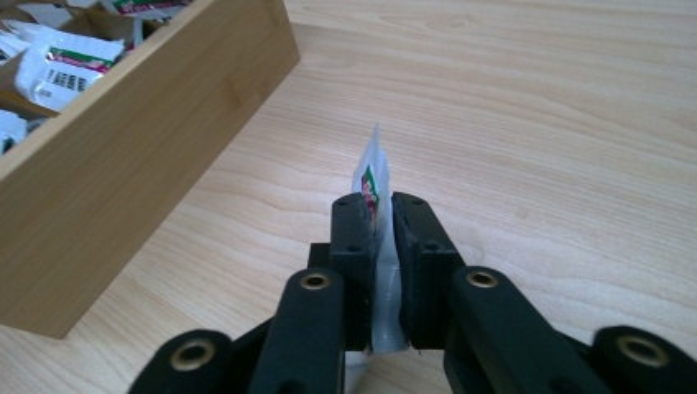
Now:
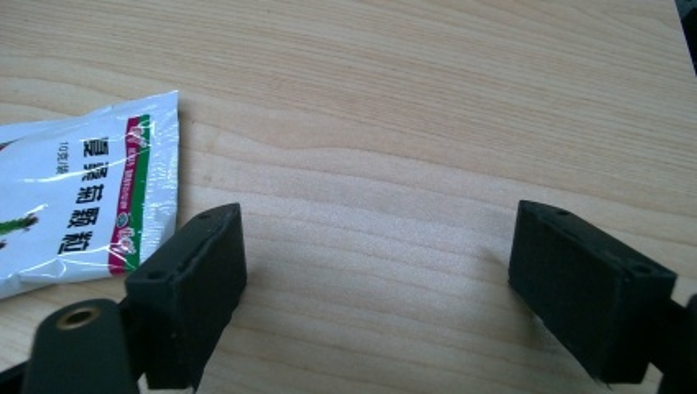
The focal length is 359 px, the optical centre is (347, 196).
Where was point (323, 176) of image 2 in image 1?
[580, 305]
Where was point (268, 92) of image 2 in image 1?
[517, 220]
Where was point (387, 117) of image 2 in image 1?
[630, 253]
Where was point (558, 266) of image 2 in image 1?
on the gripper
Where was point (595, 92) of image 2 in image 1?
out of view
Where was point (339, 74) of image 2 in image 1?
[577, 207]
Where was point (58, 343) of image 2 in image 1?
on the gripper
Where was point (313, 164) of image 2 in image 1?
[569, 293]
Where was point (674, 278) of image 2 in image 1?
on the gripper
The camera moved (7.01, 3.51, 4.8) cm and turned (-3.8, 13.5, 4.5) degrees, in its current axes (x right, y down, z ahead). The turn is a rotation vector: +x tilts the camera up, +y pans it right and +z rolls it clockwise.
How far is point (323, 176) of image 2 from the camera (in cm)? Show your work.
Same point in image 1: (580, 305)
Lens distortion: small
Corrected for the turn = (580, 305) rotated by (3.8, -13.5, -4.5) degrees = (477, 256)
Parallax in x = 477 - 323 = 154 px
Pixels from centre = 477 - 347 = 130 px
Depth = (focal length * move right - pixels from centre * move ahead) / parallax = (359 * 7.01 - 130 * 4.8) / 154 = (2516.59 - 624) / 154 = 1892.59 / 154 = 12.3 cm
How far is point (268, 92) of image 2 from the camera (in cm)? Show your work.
Same point in image 1: (517, 220)
Lens distortion: small
Corrected for the turn = (517, 220) rotated by (3.8, -13.5, -4.5) degrees = (423, 186)
Parallax in x = 423 - 268 = 155 px
Pixels from centre = 423 - 347 = 76 px
Depth = (focal length * move right - pixels from centre * move ahead) / parallax = (359 * 7.01 - 76 * 4.8) / 155 = (2516.59 - 364.8) / 155 = 2151.79 / 155 = 13.9 cm
